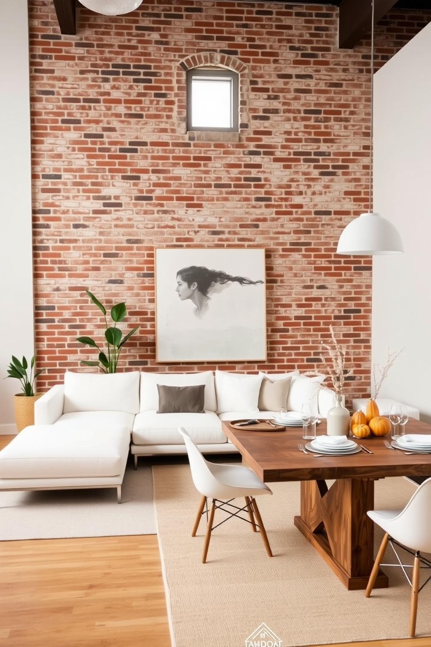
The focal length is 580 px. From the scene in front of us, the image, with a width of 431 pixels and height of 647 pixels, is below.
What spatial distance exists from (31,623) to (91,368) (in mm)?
3839

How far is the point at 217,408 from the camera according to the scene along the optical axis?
5.82m

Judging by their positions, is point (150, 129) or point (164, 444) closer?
point (164, 444)

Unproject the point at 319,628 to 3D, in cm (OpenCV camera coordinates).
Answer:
(46, 135, 259)

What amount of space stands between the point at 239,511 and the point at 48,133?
14.8 feet

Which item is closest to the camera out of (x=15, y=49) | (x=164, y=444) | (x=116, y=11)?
(x=116, y=11)

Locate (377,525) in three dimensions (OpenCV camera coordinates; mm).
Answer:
(1087, 1358, 3920)

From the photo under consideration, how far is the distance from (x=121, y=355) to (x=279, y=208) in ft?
7.84

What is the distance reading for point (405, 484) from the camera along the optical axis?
4.66 metres

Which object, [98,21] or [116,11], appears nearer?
[116,11]

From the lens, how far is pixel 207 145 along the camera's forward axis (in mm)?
6395

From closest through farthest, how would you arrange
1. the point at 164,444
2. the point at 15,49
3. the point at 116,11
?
the point at 116,11 < the point at 164,444 < the point at 15,49

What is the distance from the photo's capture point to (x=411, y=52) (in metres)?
5.48

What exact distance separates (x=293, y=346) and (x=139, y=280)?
1.88 metres

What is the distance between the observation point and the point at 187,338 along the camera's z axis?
6.37 metres

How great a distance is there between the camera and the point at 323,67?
21.3 ft

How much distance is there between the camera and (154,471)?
5.05 meters

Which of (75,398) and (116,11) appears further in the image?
(75,398)

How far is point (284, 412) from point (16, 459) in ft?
6.31

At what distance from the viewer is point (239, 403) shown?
5.66 meters

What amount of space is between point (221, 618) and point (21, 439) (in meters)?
2.36

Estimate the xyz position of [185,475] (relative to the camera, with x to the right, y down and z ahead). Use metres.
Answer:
(-0.26, 1.28, 4.93)

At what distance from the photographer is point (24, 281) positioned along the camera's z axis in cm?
622
